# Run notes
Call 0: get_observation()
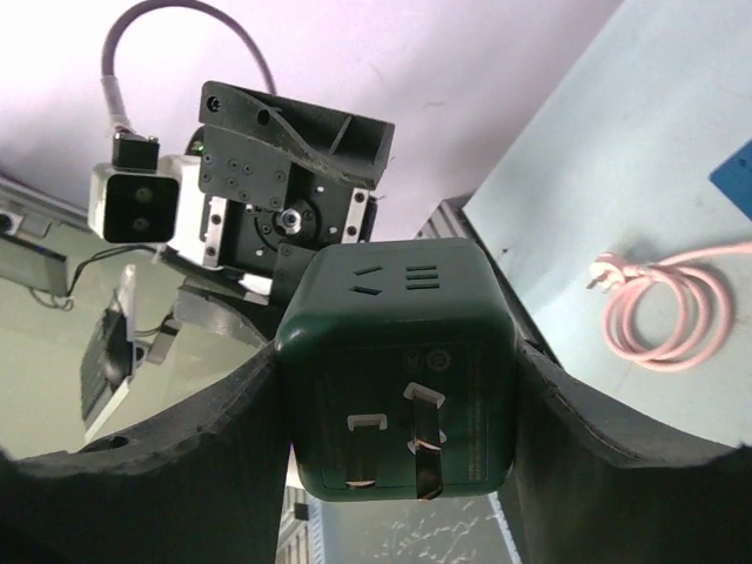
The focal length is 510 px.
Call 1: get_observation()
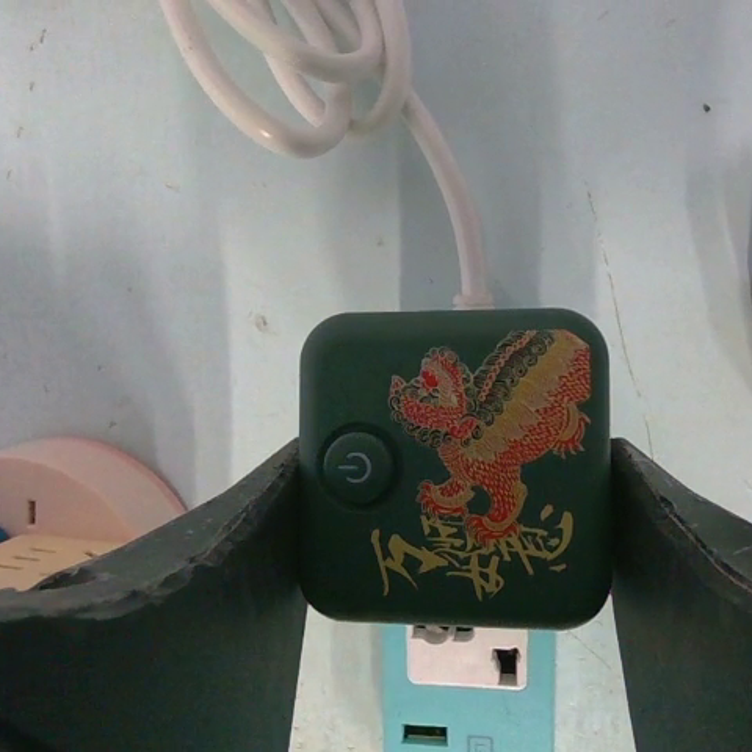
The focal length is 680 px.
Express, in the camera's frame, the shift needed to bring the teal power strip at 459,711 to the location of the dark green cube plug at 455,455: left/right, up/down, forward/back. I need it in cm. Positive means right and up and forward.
[0.0, 7.5, -6.2]
